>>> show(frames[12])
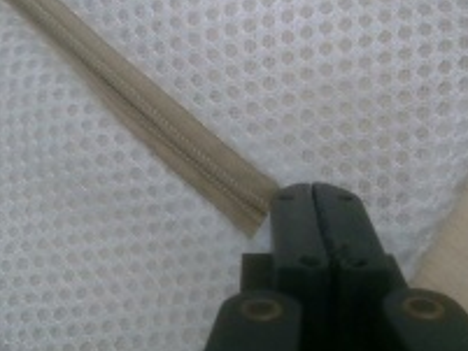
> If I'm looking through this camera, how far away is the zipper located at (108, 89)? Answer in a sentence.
The range from the camera to the zipper located at (108, 89) is 12.6 cm.
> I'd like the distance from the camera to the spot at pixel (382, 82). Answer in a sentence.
The range from the camera to the spot at pixel (382, 82) is 11.0 cm.
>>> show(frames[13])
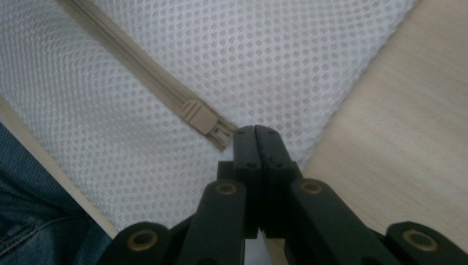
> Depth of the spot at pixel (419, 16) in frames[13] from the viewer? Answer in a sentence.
Seen from the camera, the spot at pixel (419, 16) in frames[13] lies at a depth of 11.3 cm.
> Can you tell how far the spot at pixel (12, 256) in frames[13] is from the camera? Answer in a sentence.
Looking through the camera, the spot at pixel (12, 256) in frames[13] is about 19.3 cm away.
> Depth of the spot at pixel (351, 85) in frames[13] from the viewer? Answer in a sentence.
The z-distance from the camera to the spot at pixel (351, 85) in frames[13] is 11.1 cm.
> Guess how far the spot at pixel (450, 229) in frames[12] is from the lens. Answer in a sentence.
Looking through the camera, the spot at pixel (450, 229) in frames[12] is about 10.8 cm away.
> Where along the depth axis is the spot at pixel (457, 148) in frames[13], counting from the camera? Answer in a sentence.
From where the picture was taken, the spot at pixel (457, 148) in frames[13] is about 10.6 cm away.
